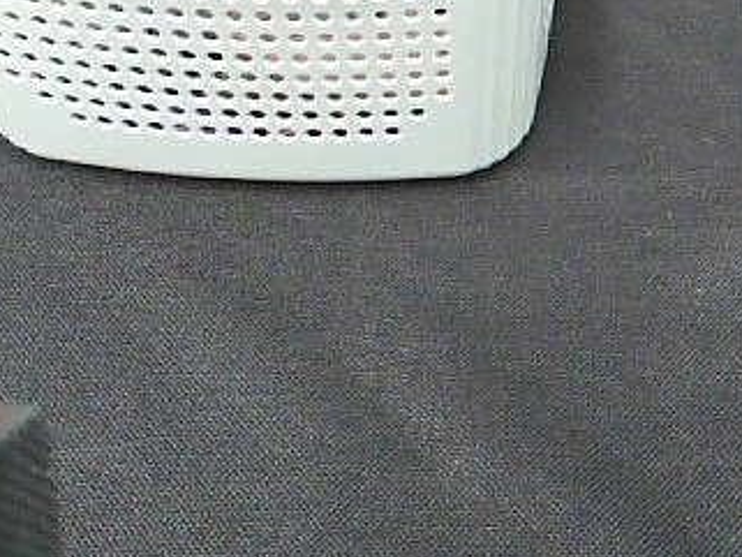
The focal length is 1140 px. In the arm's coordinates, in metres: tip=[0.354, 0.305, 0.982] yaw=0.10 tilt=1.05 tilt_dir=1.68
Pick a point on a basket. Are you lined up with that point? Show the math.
Basket: at (283, 31)
Spot straight below the gripper: below the image
Offset right in the image ≈ -0.077 m
Offset up in the image ≈ 0.246 m
Image right, in the arm's axes = (cos(yaw), sin(yaw)) = (cos(0.10), sin(0.10)) = (0.995, 0.100)
Image up, in the arm's axes = (-sin(yaw), cos(yaw)) = (-0.100, 0.995)
Move = offset right × image right + offset up × image up = -0.077 × (0.995, 0.100) + 0.246 × (-0.100, 0.995) = (-0.101, 0.237) m
Target = tip + move = (0.354, 0.305) + (-0.101, 0.237) = (0.253, 0.542) m
Length of the move = √((-0.101)² + 0.237²) = 0.258 m
Lined up (within 0.02 m)? 0.258 ≥ 0.02, so no
